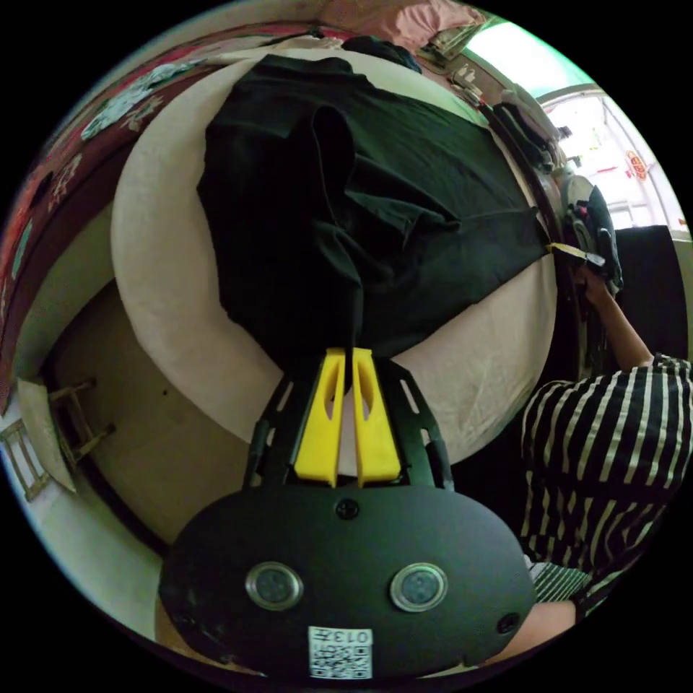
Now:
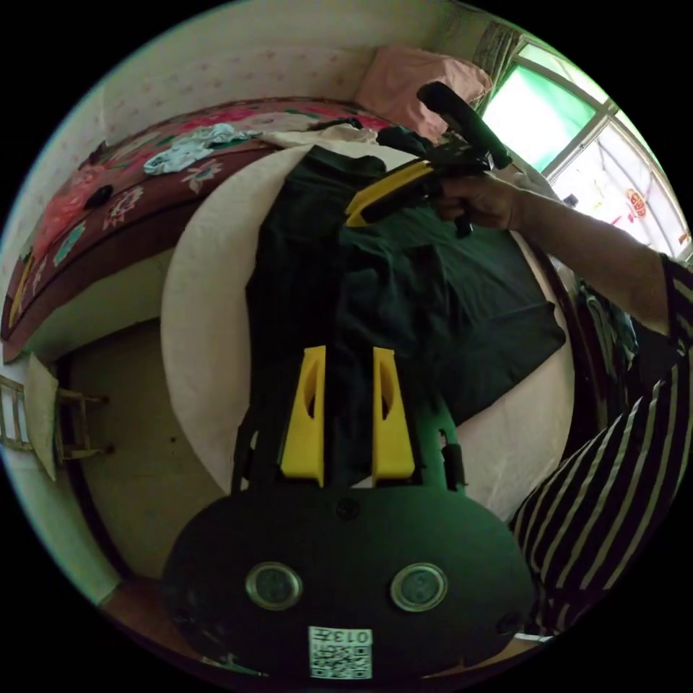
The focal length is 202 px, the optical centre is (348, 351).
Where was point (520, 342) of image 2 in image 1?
[503, 244]
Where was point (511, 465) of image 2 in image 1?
[496, 366]
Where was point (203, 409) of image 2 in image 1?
[168, 335]
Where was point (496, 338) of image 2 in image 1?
[479, 235]
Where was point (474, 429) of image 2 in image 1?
[460, 327]
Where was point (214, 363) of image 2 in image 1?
[170, 281]
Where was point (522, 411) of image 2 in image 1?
[505, 313]
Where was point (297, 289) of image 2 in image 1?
[254, 181]
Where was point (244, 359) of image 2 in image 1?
[202, 267]
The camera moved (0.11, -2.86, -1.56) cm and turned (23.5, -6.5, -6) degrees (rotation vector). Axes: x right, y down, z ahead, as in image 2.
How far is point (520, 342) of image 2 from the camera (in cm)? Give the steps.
Same point in image 1: (503, 244)
Lens distortion: too large to triangulate
Estimated depth ≈ 31.0 cm
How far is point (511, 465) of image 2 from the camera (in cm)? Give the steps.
Same point in image 1: (496, 366)
Lens distortion: too large to triangulate
Estimated depth ≈ 23.9 cm
